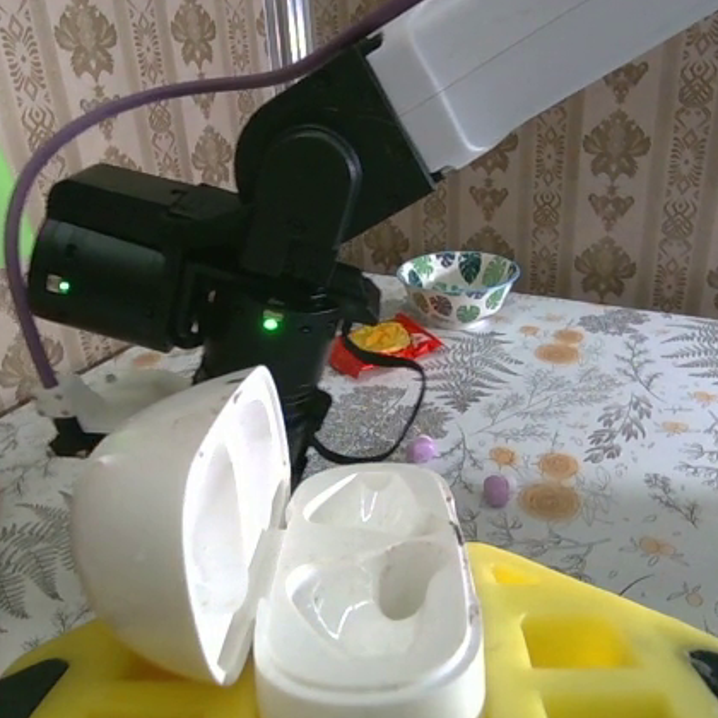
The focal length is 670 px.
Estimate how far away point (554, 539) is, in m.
0.398
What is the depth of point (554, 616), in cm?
6.8
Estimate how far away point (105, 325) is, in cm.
27.2
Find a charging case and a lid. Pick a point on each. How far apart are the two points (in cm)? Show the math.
Charging case: pixel (337, 580), depth ~ 6.6 cm
Lid: pixel (182, 491), depth ~ 5.5 cm
Gap across the image ~ 1.7 cm
Depth gap = 6.6 - 5.5 = 1.1 cm
Distance = sqrt(gap across the image**2 + depth gap**2) = sqrt(1.7**2 + 1.1**2) = 2.0 cm
